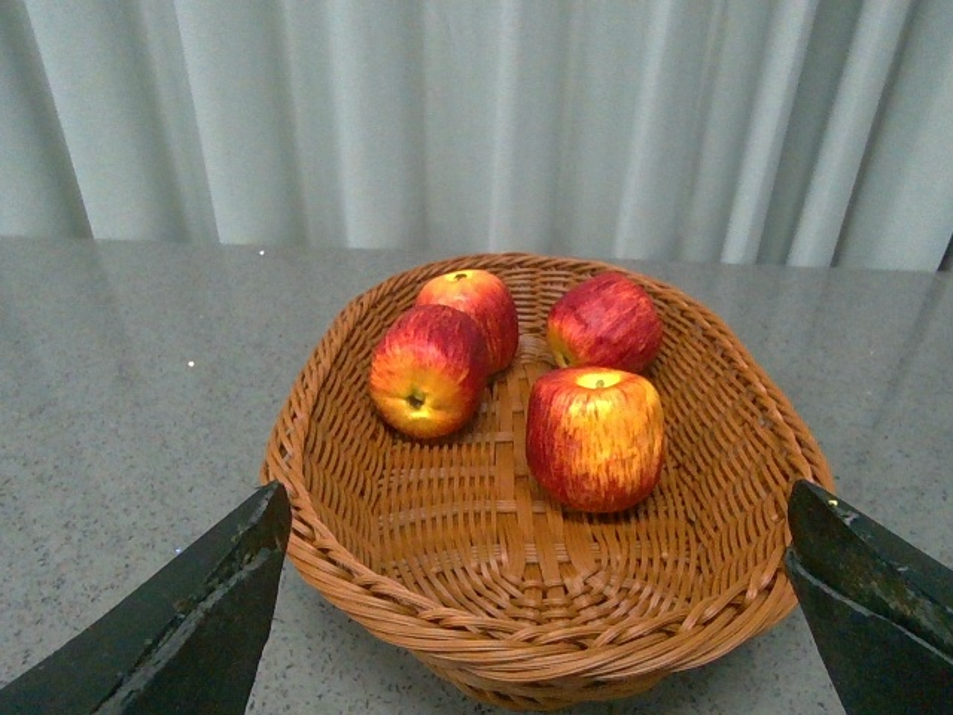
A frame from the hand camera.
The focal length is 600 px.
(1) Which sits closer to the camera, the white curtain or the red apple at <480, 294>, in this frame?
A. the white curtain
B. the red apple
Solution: B
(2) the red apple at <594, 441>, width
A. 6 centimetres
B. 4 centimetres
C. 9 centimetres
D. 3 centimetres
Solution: A
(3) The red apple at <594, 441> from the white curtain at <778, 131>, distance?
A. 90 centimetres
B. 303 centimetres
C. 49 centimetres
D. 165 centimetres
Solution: C
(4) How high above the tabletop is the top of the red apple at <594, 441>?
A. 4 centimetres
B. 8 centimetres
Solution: B
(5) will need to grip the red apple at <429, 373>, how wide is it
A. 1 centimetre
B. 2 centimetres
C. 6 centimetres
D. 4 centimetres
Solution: C
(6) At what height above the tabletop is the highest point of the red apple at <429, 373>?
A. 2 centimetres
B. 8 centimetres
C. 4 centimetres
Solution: B
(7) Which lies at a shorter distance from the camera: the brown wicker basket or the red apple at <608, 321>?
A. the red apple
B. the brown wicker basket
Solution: B
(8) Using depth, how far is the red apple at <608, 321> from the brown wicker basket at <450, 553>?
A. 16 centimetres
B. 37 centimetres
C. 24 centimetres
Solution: A
